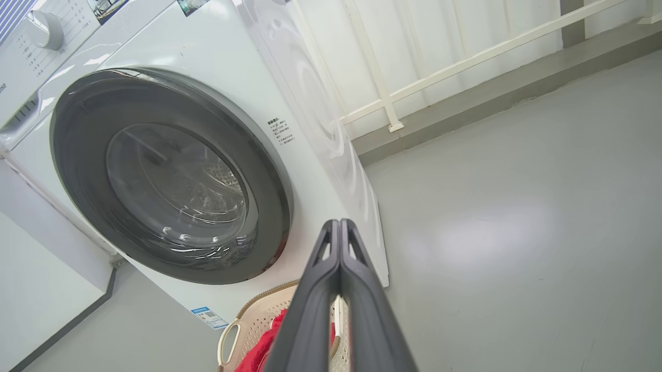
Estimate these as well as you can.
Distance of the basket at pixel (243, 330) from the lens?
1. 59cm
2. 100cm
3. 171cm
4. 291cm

1. 59cm

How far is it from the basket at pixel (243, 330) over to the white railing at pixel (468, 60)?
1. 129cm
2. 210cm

1. 129cm

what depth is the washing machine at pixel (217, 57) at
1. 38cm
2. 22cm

1. 38cm

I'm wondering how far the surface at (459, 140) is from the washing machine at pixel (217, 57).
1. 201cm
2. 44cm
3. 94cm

3. 94cm

